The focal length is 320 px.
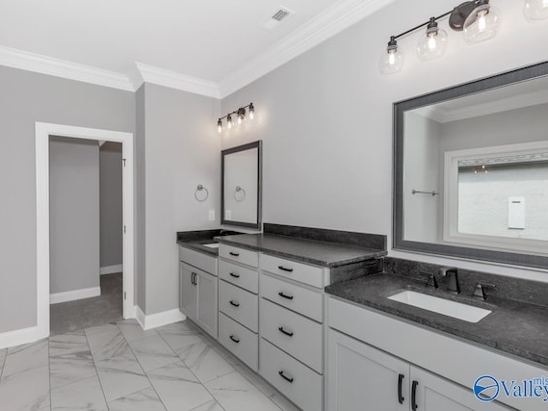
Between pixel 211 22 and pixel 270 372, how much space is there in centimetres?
260

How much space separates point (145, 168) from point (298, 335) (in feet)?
7.51

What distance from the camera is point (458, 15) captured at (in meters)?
1.63

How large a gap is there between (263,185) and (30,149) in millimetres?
2245

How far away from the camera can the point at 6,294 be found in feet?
9.32

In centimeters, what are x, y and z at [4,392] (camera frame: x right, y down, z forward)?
(-189, 131, 216)

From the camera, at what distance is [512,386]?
1063 mm

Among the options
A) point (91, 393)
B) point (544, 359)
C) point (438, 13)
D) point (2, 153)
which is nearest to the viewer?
point (544, 359)

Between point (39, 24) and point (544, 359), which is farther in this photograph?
point (39, 24)

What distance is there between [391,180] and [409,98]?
19.7 inches

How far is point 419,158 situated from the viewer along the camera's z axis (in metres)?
1.93

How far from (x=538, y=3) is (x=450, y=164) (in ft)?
2.51

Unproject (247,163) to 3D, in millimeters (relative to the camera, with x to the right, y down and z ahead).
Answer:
(-289, -450, 3344)

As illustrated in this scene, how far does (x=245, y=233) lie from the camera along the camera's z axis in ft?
11.2

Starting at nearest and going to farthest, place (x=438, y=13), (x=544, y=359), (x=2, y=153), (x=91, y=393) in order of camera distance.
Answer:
(x=544, y=359) < (x=438, y=13) < (x=91, y=393) < (x=2, y=153)

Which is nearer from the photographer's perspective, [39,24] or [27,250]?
[39,24]

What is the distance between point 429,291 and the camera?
1.69 meters

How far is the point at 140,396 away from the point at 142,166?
6.97 ft

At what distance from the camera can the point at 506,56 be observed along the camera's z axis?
1547mm

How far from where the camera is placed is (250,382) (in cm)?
233

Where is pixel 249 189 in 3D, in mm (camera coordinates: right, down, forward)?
(-256, -172, 3312)

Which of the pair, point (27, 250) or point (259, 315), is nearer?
point (259, 315)

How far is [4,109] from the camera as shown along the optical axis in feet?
9.23
